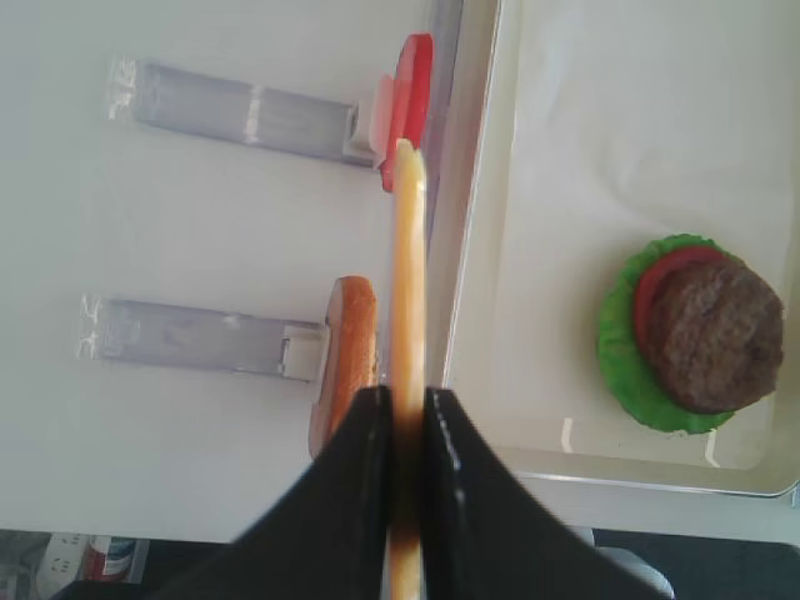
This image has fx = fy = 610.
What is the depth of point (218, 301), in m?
0.343
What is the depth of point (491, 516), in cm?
7.4
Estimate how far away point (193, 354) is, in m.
0.340
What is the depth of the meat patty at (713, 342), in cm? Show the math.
Real span: about 8.7 cm
Opposite edges: (713, 263), (713, 413)
Span in the image = 413 - 263 = 150 px
Distance = focal length * real span / span in the image = 610 * 8.7 / 150 = 35.4 cm
